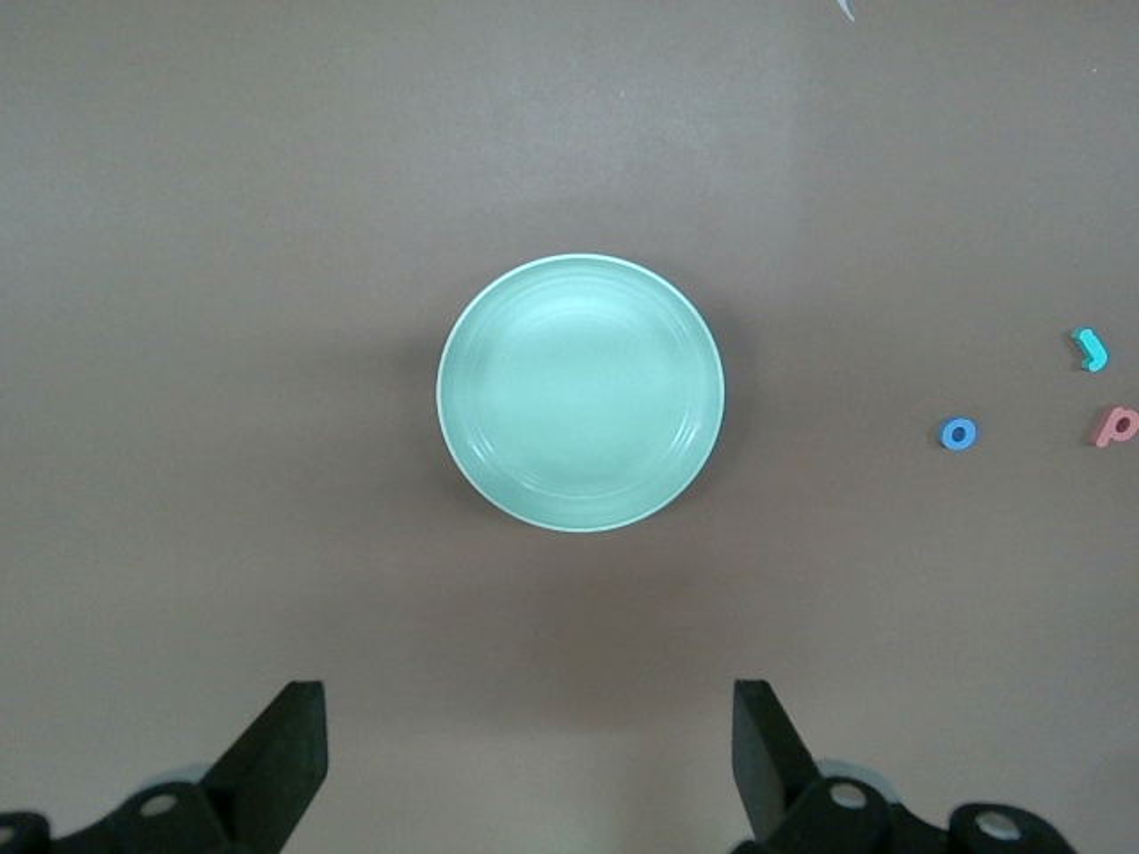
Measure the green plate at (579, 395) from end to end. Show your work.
Actual span ~ 19.8 cm
Endpoints: (436, 393), (723, 393)
Apparent span = 723 - 436 = 287 px
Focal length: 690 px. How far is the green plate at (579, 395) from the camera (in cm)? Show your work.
Depth = focal length * actual span / apparent span = 690 * 19.8 / 287 = 47.6 cm
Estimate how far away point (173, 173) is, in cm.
45.9
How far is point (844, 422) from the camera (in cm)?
51.1
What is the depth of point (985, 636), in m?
0.564
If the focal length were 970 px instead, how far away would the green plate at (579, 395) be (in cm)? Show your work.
Depth = focal length * actual span / apparent span = 970 * 19.8 / 287 = 66.9 cm
